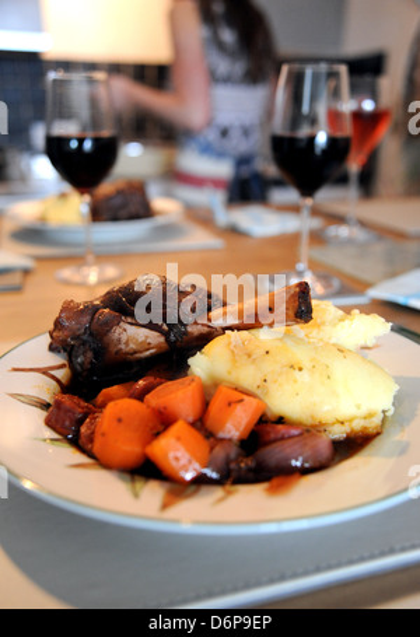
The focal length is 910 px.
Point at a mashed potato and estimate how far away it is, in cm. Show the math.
Location: (305, 374)
Edges: (193, 356), (395, 392)
Size in pixels = sqrt((395 - 193)**2 + (392 - 356)**2) = 205 px
Real size ~ 12.5 cm
Distance from the camera = focal length * real size / size in pixels = 910 * 12.5 / 205 = 55.5 cm
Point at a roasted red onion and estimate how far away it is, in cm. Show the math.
Location: (286, 458)
Edges: (231, 473), (332, 444)
Size in pixels = sqrt((332 - 231)**2 + (473 - 444)**2) = 105 px
Real size ~ 5.9 cm
Distance from the camera = focal length * real size / size in pixels = 910 * 5.9 / 105 = 51.1 cm
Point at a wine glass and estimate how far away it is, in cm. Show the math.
Location: (311, 144)
Edges: (314, 63), (314, 296)
Size in pixels = 296 - 63 = 233 px
Real size ~ 22.7 cm
Distance from the camera = focal length * real size / size in pixels = 910 * 22.7 / 233 = 88.7 cm
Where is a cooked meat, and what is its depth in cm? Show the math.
Location: (174, 331)
Edges: (51, 339), (308, 300)
Size in pixels = sqrt((308 - 51)**2 + (339 - 300)**2) = 260 px
Real size ~ 16.7 cm
Distance from the camera = focal length * real size / size in pixels = 910 * 16.7 / 260 = 58.5 cm
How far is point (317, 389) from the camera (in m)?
0.546
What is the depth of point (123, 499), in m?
0.469
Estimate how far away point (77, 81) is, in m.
0.919
